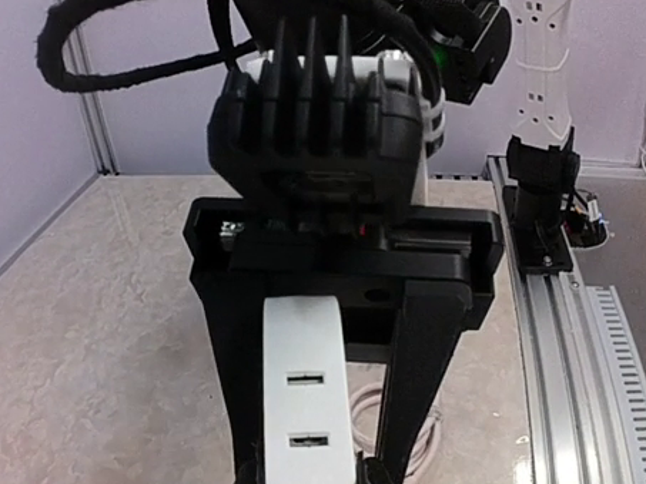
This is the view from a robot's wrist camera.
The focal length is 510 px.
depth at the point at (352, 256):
14.4 cm
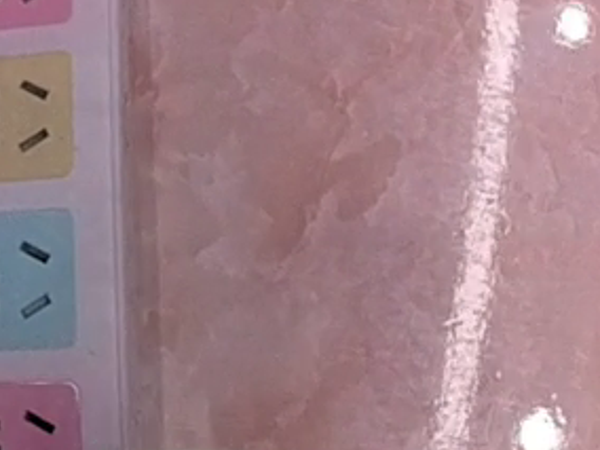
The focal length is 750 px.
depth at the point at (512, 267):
21.8 cm
